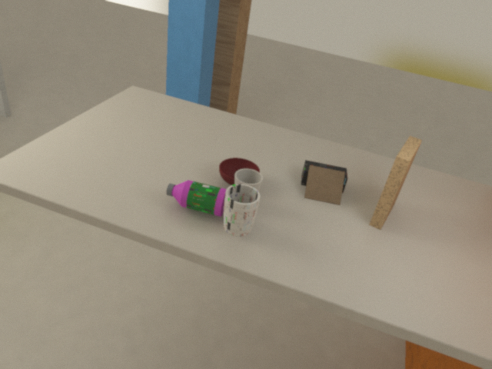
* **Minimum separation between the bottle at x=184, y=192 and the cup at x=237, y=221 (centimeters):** 0.8
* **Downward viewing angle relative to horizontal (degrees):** 34
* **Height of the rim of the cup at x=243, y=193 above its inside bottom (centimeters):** 9.1
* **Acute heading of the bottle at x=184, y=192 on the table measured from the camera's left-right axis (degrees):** 13
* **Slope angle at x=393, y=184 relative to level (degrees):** 90
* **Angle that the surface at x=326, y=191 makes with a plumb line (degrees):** 51
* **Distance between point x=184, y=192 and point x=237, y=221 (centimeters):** 14.5
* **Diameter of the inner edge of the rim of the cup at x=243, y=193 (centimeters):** 6.8
